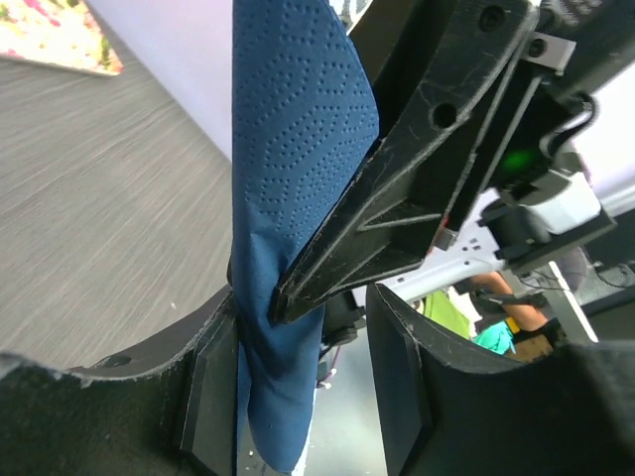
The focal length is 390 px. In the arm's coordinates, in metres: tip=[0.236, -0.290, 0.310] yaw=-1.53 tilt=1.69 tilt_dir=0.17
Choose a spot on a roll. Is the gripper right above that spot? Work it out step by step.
Roll: at (298, 119)
Spot straight below the gripper: (309, 287)
Offset right in the picture ≈ -0.057 m
Offset up in the picture ≈ -0.016 m, after correcting for the viewing angle (in raw pixels, the point is above the landing spot)
Picture right, in the arm's axes = (cos(yaw), sin(yaw)) = (cos(-1.53), sin(-1.53)) = (0.041, -0.999)
Picture up, in the arm's axes = (-sin(yaw), cos(yaw)) = (0.999, 0.041)
Move = offset right × picture right + offset up × picture up = -0.057 × (0.041, -0.999) + (-0.016) × (0.999, 0.041) = (-0.018, 0.056) m
Target = tip + move = (0.236, -0.290) + (-0.018, 0.056) = (0.218, -0.234) m
Length of the move = √((-0.018)² + 0.056²) = 0.059 m
Lined up (within 0.02 m)? 0.059 ≥ 0.02, so no
